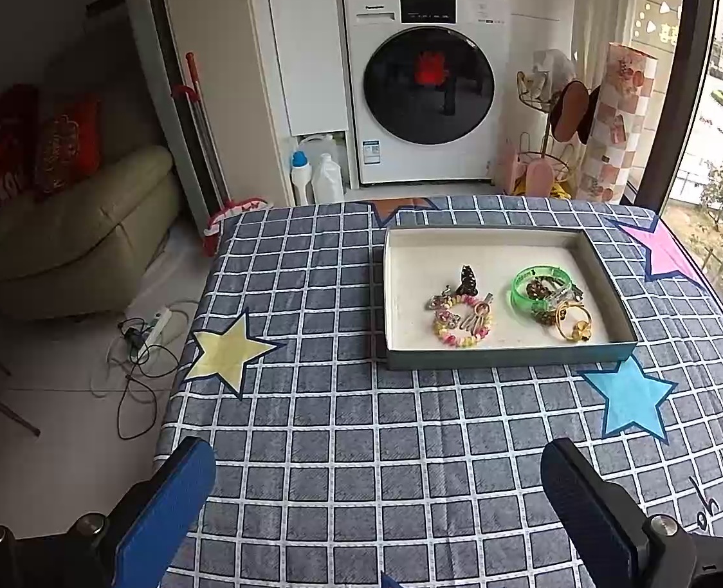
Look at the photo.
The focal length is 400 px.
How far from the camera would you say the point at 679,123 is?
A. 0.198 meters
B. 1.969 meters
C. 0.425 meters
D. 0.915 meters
D

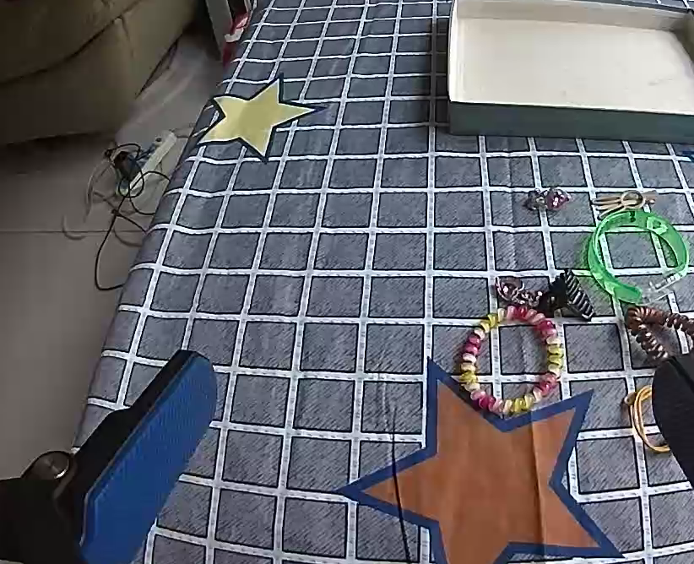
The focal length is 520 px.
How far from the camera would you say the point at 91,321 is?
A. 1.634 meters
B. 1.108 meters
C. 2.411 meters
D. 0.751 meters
B

